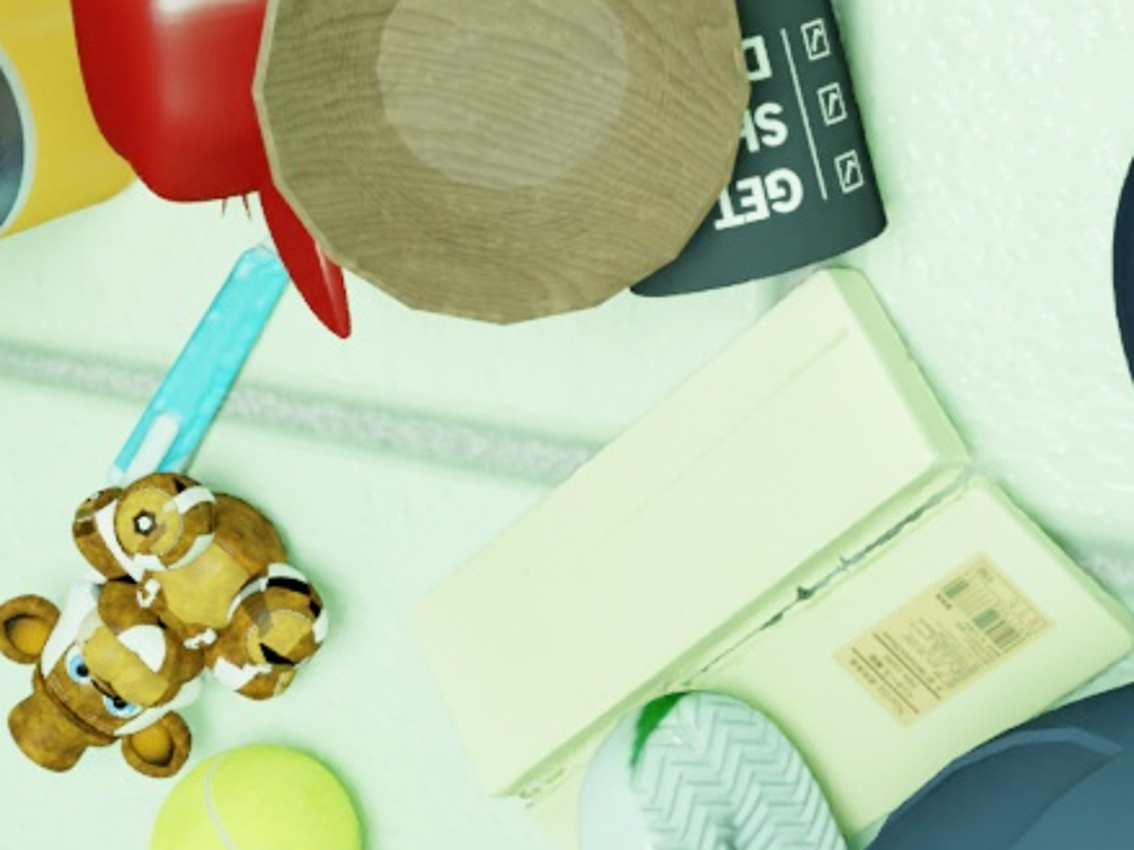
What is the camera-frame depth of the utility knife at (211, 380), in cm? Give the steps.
Opposite edges: (268, 245), (125, 486)
True size across the line of sight ≈ 8.8 cm
Apparent size = √((268 − 125)² + (486 − 245)²) = 280 px
Focal length ≈ 2370 px
Distance = focal length × true size ÷ apparent size = 2370 × 8.8 ÷ 280 = 74.5 cm
